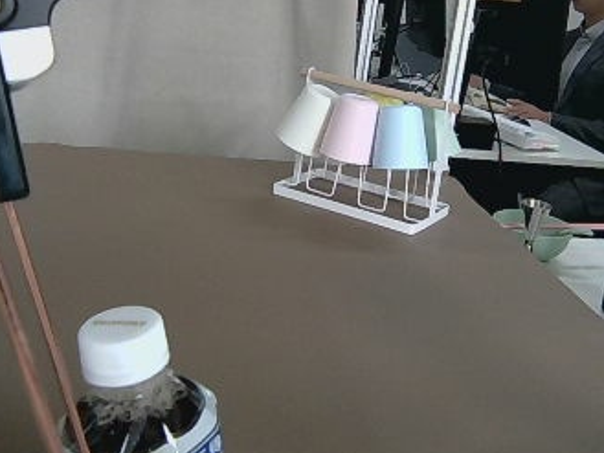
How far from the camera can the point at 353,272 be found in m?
0.980

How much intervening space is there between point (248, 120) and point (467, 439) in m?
1.359

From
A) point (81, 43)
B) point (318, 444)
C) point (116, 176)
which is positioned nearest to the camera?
point (318, 444)

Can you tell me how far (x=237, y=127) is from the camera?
1948 mm

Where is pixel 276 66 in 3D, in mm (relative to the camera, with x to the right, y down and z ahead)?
(-58, -362, 1915)

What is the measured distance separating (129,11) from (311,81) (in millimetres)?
775

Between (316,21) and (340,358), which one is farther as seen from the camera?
(316,21)

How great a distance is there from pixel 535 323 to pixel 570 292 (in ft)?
0.395

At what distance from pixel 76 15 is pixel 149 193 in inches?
32.73

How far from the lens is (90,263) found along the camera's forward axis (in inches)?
36.29

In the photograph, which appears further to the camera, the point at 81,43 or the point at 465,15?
the point at 81,43

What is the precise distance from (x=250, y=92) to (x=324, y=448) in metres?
1.371

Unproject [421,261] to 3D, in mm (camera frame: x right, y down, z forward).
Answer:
(146, 43, 1036)

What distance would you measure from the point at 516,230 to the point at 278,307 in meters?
0.609

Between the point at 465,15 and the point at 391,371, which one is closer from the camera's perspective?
the point at 391,371

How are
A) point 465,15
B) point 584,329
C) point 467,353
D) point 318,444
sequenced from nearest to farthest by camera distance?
point 318,444
point 467,353
point 584,329
point 465,15

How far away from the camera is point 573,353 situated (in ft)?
2.765

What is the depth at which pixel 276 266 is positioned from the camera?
3.172 ft

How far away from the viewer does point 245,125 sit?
1.950 metres

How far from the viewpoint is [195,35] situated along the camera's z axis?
1.874 metres

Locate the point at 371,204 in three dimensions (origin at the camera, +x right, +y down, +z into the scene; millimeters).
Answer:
(100, -32, 1214)

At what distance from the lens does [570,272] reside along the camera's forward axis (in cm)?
135.0

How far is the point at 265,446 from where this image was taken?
0.641 m
